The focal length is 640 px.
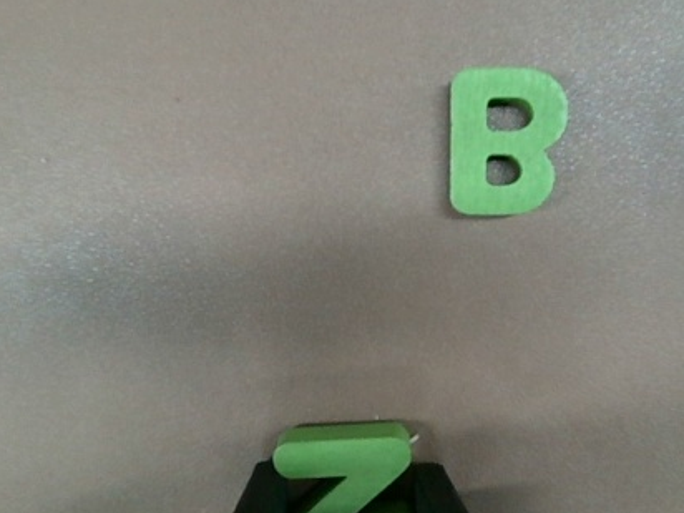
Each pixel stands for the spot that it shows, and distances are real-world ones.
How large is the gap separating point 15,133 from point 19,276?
3.5cm

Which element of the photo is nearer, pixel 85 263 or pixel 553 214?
pixel 553 214

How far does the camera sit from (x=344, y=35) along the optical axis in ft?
0.480

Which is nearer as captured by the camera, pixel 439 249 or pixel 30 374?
pixel 439 249

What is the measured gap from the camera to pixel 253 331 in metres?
0.157

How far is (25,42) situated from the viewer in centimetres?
15.9

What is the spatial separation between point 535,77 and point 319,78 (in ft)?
0.159

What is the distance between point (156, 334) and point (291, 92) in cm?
6.7

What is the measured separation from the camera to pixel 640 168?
0.138 meters

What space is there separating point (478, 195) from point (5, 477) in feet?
0.460

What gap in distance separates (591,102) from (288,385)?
0.096 meters

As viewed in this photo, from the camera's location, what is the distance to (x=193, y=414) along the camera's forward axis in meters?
0.161

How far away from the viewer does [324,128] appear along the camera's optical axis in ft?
0.489

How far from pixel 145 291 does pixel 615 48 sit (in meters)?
0.123

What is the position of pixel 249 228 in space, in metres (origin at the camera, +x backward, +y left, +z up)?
(-0.154, 0.021, 0.007)

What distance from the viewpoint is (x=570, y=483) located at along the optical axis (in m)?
0.147

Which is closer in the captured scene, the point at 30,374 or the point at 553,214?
the point at 553,214

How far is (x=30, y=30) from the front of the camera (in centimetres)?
15.9

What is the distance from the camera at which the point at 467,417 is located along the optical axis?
5.89 inches

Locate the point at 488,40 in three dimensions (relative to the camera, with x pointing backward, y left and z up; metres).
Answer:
(-0.141, -0.033, 0.048)

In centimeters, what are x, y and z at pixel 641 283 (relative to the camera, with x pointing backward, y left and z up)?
(-14.0, -6.8, -0.6)
